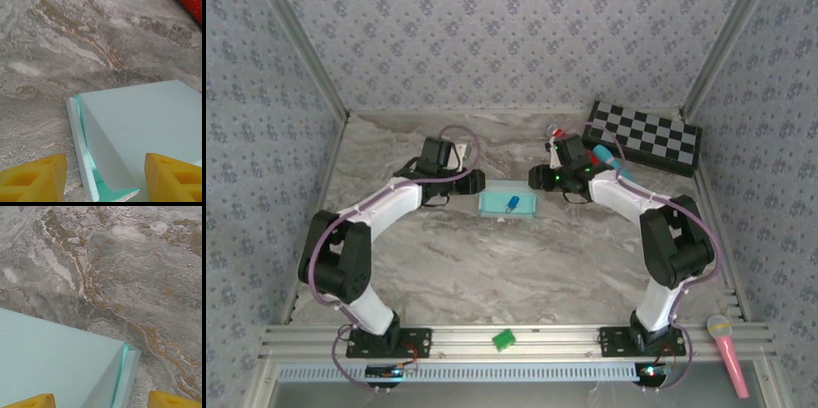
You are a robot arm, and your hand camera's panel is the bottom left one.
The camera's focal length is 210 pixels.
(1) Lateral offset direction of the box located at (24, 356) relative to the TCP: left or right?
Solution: left
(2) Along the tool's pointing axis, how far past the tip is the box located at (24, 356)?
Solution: 5.8 cm
